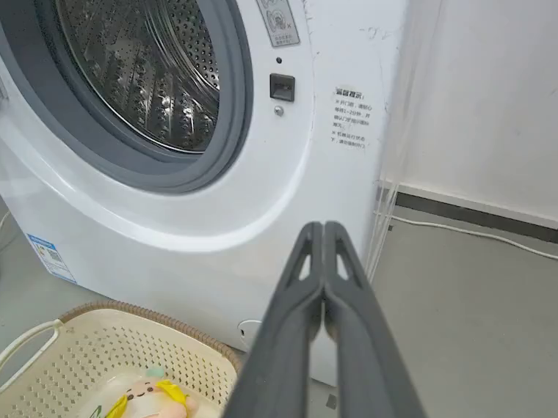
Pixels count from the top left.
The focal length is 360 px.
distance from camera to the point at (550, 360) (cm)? 58.7 cm
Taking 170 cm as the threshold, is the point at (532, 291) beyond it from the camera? no
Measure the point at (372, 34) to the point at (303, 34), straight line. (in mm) 62 mm
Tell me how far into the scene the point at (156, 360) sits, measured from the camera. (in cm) 58.1 cm
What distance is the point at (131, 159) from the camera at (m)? 0.507 m
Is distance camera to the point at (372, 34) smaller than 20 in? yes
